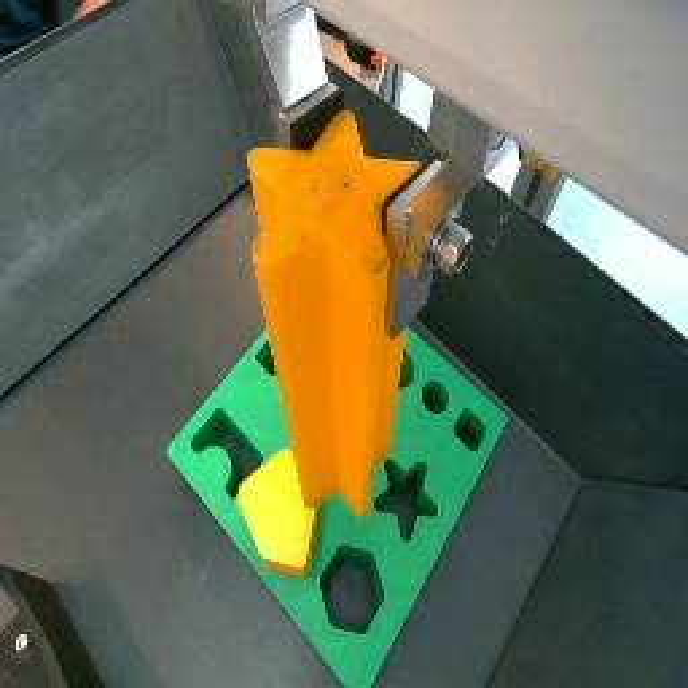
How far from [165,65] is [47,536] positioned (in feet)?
1.384

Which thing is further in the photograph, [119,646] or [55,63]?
[55,63]

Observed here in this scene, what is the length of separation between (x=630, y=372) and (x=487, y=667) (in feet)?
0.752

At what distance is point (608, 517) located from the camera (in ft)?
1.261

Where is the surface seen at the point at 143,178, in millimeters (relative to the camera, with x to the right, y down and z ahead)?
(-236, -152, 511)

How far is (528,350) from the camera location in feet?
1.390

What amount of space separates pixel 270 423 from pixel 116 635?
0.192m

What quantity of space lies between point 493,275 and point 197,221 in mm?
368

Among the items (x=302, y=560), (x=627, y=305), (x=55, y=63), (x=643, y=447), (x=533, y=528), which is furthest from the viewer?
(x=55, y=63)

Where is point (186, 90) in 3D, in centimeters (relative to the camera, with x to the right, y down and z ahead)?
(-19.1, -24.4, 53.3)

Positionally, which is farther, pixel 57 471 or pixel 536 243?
pixel 57 471

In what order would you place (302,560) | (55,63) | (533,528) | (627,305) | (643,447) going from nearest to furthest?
(302,560), (627,305), (643,447), (533,528), (55,63)

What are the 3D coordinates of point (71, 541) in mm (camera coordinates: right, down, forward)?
(-253, 141, 396)

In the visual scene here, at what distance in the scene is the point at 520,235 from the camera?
1.266 feet

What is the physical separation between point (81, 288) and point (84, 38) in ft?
0.701

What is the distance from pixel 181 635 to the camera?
368 mm

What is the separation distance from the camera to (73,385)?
459mm

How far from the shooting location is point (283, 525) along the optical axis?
1.017 ft

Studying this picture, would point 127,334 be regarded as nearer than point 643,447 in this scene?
No

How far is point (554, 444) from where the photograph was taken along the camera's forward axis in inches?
17.26

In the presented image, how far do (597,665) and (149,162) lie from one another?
58.8 cm

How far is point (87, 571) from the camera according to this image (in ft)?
1.268

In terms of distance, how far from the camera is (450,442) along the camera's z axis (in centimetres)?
39.1
